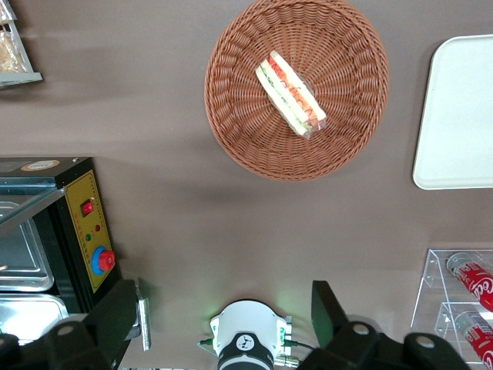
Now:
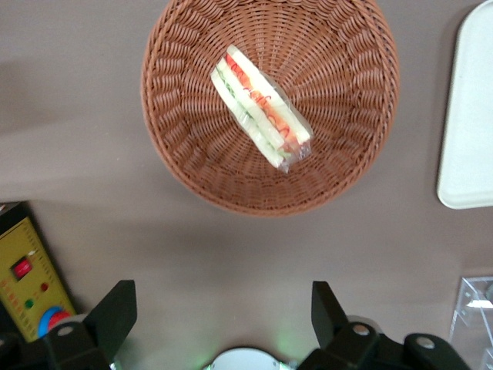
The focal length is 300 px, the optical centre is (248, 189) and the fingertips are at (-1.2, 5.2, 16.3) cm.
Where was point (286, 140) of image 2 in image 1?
[309, 117]
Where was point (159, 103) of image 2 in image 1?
[216, 87]
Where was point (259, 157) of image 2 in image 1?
[282, 136]
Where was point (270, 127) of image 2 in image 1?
[299, 108]
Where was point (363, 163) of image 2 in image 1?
[359, 144]
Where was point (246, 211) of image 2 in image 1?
[269, 175]
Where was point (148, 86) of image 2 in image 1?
[211, 73]
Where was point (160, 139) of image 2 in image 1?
[213, 113]
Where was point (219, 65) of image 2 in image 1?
[263, 63]
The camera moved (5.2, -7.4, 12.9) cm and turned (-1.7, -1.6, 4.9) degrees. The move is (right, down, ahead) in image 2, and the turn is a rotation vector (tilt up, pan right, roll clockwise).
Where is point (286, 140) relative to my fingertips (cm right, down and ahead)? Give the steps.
Match in image 1: (309, 117)
Lens distortion: small
Corrected for the turn = (309, 117) rotated by (1.7, 1.6, -4.9) degrees = (311, 102)
Parallax in y = 102 - 140 = -38 px
Pixels from centre = 102 - 189 = -87 px
Depth = (focal length * move down - pixels from centre * move ahead) / parallax = (300 * (-7.4) - (-87) * 12.9) / (-38) = (-2220 - (-1122.3)) / (-38) = -1097.7 / (-38) = 28.9 cm
Right of the camera = (x - centre x) * depth / focal length = (286 - 248) * 28.9 / 300 = 3.7 cm
Down from the camera = (y - centre y) * depth / focal length = (140 - 189) * 28.9 / 300 = -4.7 cm
From the fingertips = (right, down, depth) - fingertips = (3.7, -4.7, 28.9) - (-1.2, 5.2, 16.3) = (4.9, -9.9, 12.6) cm
Would closing now pinch that exact spot? no
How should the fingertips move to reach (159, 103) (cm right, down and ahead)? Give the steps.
Match in image 1: (216, 87)
Lens distortion: small
Corrected for the turn = (216, 87) rotated by (1.7, 1.6, -4.9) degrees = (215, 80)
Parallax in x = 215 - 159 = 56 px
Pixels from centre = 215 - 248 = -33 px
Depth = (focal length * move right - pixels from centre * move ahead) / parallax = (300 * 5.2 - (-33) * 12.9) / 56 = (1560 - (-425.7)) / 56 = 1985.7 / 56 = 35.5 cm
Right of the camera = (x - centre x) * depth / focal length = (159 - 248) * 35.5 / 300 = -10.5 cm
Down from the camera = (y - centre y) * depth / focal length = (103 - 189) * 35.5 / 300 = -10.2 cm
From the fingertips = (right, down, depth) - fingertips = (-10.5, -10.2, 35.5) - (-1.2, 5.2, 16.3) = (-9.3, -15.4, 19.2) cm
Would closing now pinch that exact spot? no
